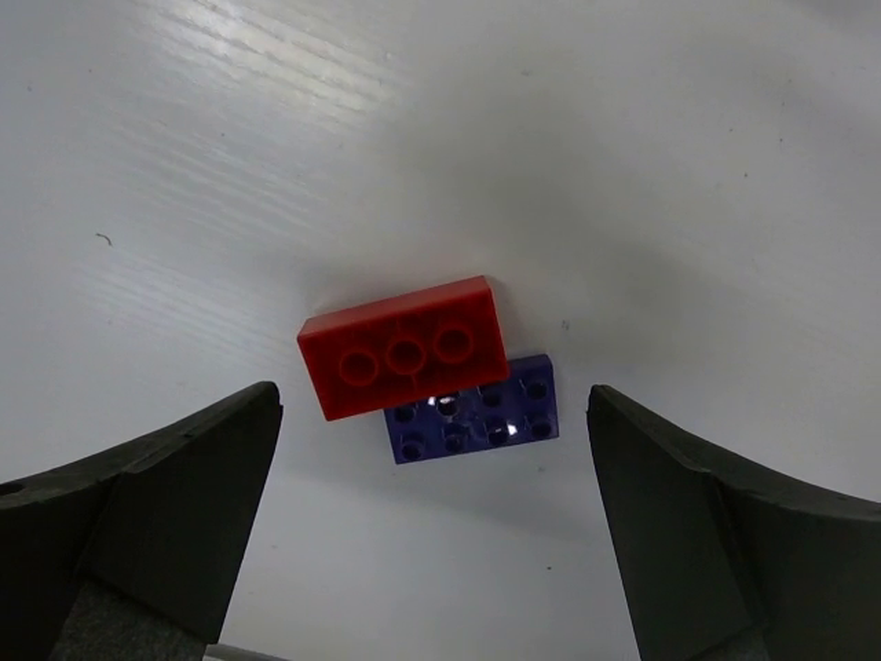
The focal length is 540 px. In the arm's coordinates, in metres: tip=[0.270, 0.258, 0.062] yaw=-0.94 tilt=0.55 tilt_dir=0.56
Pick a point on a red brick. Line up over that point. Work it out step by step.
Red brick: at (402, 346)
Spot straight below the gripper: (431, 358)
Offset right in the image ≈ -0.009 m
Offset up in the image ≈ 0.003 m
Image right, in the arm's axes = (cos(yaw), sin(yaw)) = (cos(-0.94), sin(-0.94)) = (0.590, -0.808)
Image up, in the arm's axes = (-sin(yaw), cos(yaw)) = (0.808, 0.590)
Move = offset right × image right + offset up × image up = -0.009 × (0.590, -0.808) + 0.003 × (0.808, 0.590) = (-0.003, 0.009) m
Target = tip + move = (0.270, 0.258) + (-0.003, 0.009) = (0.267, 0.267) m
Distance to move = √((-0.003)² + 0.009²) = 0.009 m
Lined up to begin with (within 0.02 m)? 0.009 < 0.02, so yes
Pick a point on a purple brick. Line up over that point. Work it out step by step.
Purple brick: at (475, 412)
Spot straight below the gripper: (431, 358)
Offset right in the image ≈ 0.016 m
Offset up in the image ≈ -0.026 m
Image right, in the arm's axes = (cos(yaw), sin(yaw)) = (cos(-0.94), sin(-0.94)) = (0.590, -0.808)
Image up, in the arm's axes = (-sin(yaw), cos(yaw)) = (0.808, 0.590)
Move = offset right × image right + offset up × image up = 0.016 × (0.590, -0.808) + (-0.026) × (0.808, 0.590) = (-0.012, -0.028) m
Target = tip + move = (0.270, 0.258) + (-0.012, -0.028) = (0.258, 0.230) m
Distance to move = √((-0.012)² + (-0.028)²) = 0.030 m
Lined up to begin with (within 0.02 m)? 0.030 ≥ 0.02, so no
